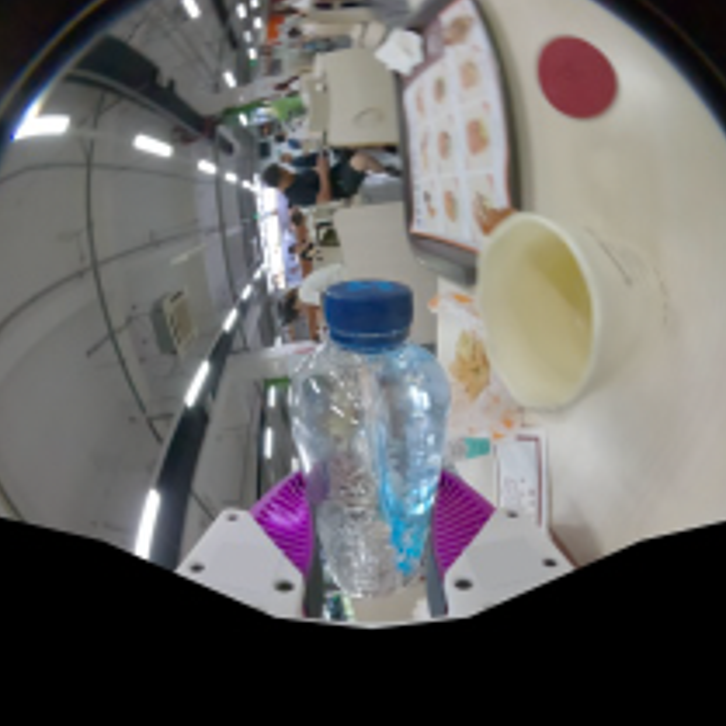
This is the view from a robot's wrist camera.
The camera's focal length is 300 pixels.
**Say which is nearer to the lens: the spot at pixel [418, 151] or the printed sheet at [453, 123]. Answer in JSON.**
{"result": "printed sheet at [453, 123]"}

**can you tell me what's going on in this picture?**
a gripper with purple fingers holds a clear plastic bottle beside a table with a pale cup, a tray and a dark red disc, in a big indoor space with people in the background.

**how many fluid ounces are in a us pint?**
16 fluid ounces

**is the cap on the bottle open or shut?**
shut

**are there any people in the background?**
yes, there are people in the background.

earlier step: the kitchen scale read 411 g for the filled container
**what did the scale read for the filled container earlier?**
it read 411 g.

**Give the 3D distance separating the spot at pixel [342, 158] and the printed sheet at [453, 123]. Answer in centimeters. A rough figure will do. Answer in JSON.**
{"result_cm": 235}

